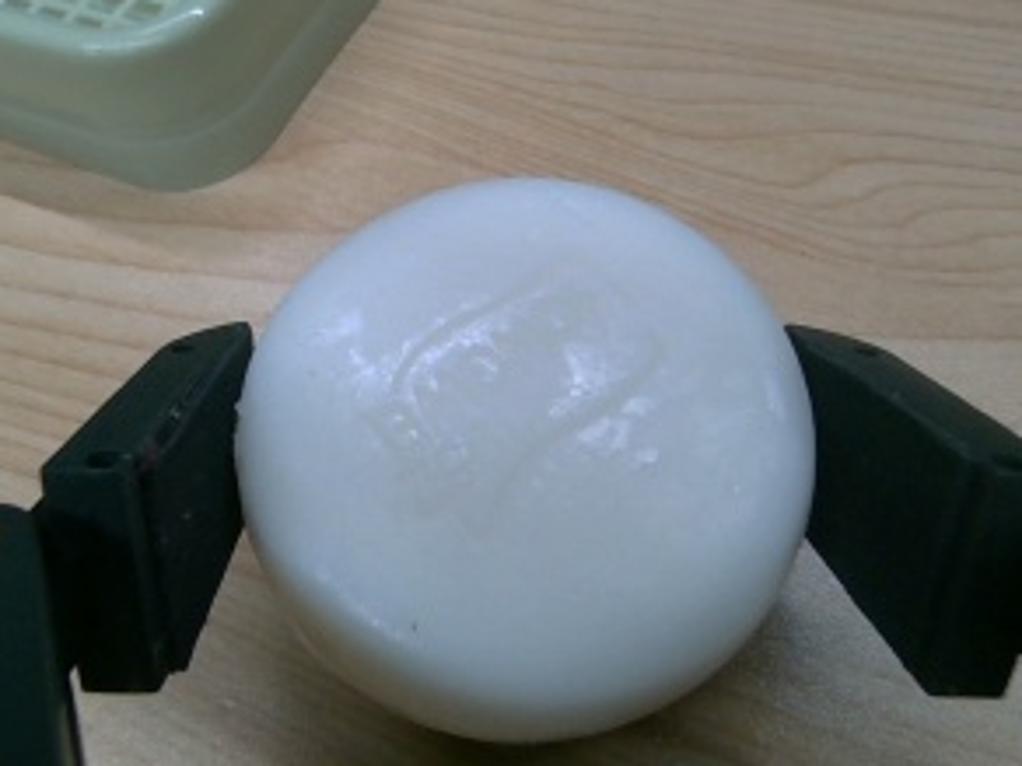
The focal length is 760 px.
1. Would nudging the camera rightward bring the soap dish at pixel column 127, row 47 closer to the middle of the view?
no
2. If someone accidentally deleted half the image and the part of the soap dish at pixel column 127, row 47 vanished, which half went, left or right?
left
